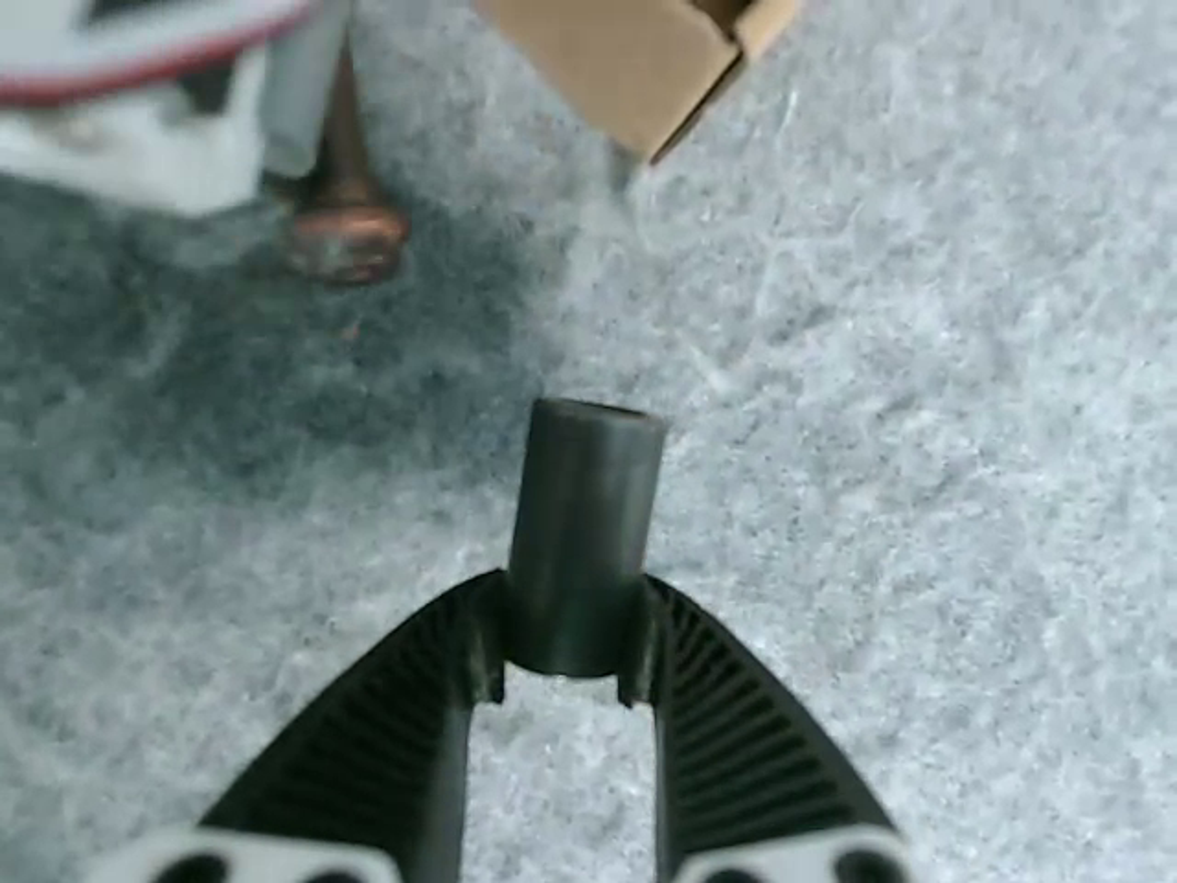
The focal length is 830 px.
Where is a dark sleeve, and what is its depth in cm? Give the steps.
Position in the image: (585, 506)
Endpoints: (563, 674), (599, 404)
Size in pixels = √((599 - 563)² + (674 - 404)²) = 272 px
Actual size ≈ 3.8 cm
Distance from the camera = focal length · actual size / size in pixels = 830 · 3.8 / 272 = 11.6 cm
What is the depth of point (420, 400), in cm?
15.9
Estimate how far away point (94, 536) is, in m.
0.144
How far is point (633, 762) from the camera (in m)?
0.168
